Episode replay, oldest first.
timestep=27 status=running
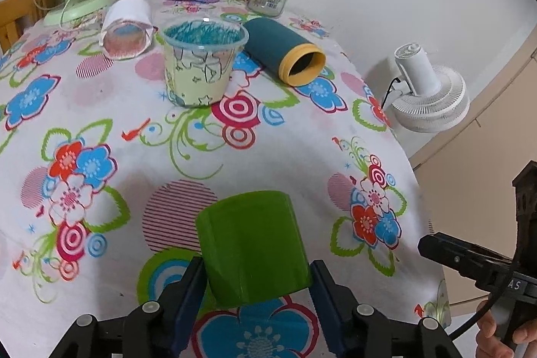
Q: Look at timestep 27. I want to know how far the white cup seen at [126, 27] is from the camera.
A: roughly 18.2 cm
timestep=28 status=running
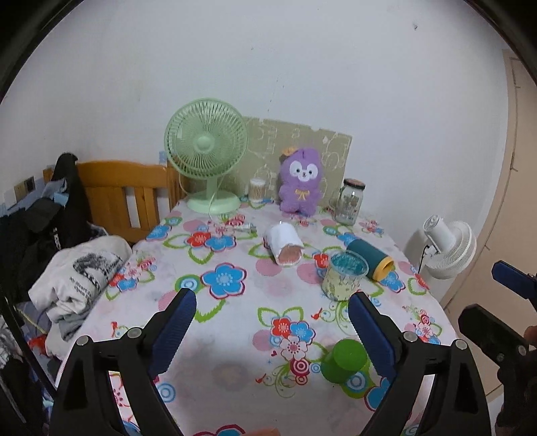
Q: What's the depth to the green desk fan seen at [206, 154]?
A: roughly 46.8 cm
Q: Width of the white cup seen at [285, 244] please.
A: roughly 6.6 cm
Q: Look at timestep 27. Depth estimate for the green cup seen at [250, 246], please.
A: roughly 9.6 cm
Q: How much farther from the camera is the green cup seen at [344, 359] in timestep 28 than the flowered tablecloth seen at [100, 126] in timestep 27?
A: 3.9 cm
